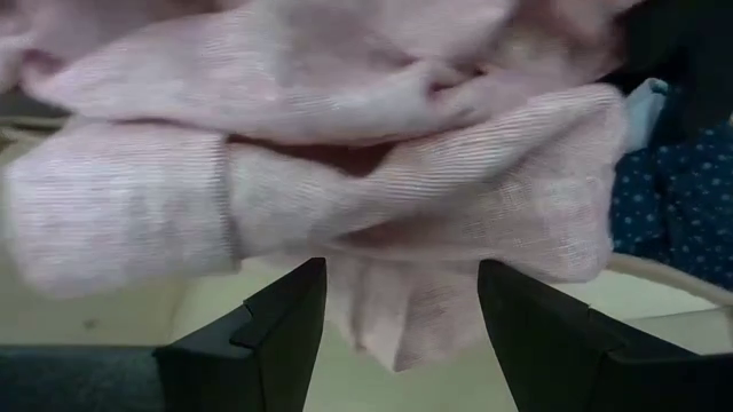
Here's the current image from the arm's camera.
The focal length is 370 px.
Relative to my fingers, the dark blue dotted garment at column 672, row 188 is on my right.
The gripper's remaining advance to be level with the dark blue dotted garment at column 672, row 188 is 14.9 cm.
